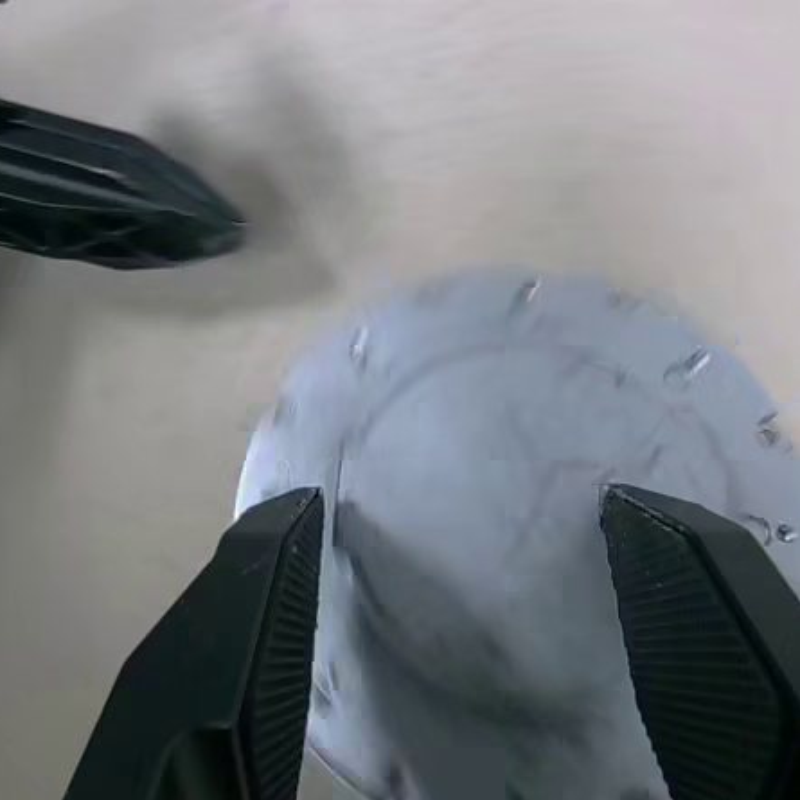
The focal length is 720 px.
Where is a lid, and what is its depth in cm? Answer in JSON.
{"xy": [534, 538], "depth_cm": 10.1}
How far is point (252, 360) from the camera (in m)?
0.181
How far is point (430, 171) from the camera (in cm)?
20.3
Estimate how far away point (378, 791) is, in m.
0.092
